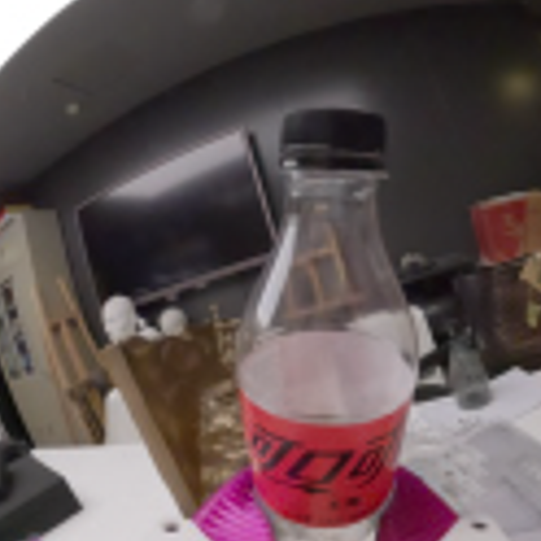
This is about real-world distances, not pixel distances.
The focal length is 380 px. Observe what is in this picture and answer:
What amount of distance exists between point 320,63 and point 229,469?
2458 mm

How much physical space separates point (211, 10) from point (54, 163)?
77.04 inches

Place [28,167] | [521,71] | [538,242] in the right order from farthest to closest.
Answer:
[28,167], [521,71], [538,242]

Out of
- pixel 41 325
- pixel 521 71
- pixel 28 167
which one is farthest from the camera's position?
pixel 28 167

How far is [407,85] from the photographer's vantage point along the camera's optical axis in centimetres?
212.9

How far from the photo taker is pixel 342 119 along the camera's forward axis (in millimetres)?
77

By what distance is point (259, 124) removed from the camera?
7.837 ft

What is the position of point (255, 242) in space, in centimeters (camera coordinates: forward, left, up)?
(236.6, 9.8, 17.8)

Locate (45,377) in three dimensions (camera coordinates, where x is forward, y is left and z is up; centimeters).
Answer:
(261.1, 186.6, -78.5)

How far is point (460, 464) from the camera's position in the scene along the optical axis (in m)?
0.52

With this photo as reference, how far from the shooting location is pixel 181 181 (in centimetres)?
246.9

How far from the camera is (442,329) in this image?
1.73 m

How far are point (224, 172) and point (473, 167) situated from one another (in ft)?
5.10

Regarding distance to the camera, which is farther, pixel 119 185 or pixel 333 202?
pixel 119 185

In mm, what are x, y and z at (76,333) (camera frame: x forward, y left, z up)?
(2745, 1577, -452)

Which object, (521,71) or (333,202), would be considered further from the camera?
(521,71)

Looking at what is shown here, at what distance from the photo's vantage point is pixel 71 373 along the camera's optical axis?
2.58 meters

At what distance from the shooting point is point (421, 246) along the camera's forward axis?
85.24 inches

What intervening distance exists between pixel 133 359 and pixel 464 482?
53.6cm

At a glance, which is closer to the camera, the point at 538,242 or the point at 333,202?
the point at 333,202

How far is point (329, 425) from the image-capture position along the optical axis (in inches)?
3.07

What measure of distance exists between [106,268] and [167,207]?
2.251 feet

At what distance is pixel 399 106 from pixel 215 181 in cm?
125.0
